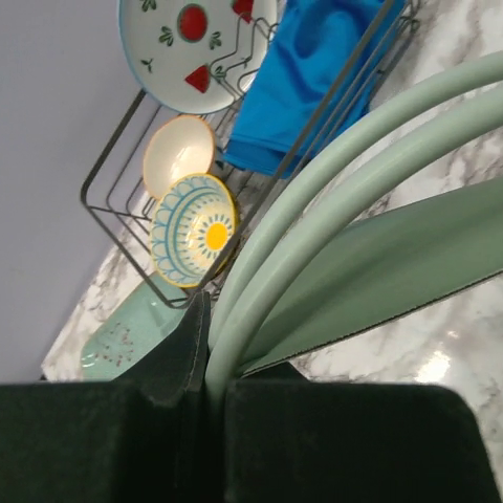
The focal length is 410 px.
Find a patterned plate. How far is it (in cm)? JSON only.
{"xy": [194, 224], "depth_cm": 48.7}
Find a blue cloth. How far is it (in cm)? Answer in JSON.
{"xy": [320, 31], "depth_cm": 38.9}
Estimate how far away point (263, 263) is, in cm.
7.6
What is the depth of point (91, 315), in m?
0.65
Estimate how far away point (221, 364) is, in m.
0.08
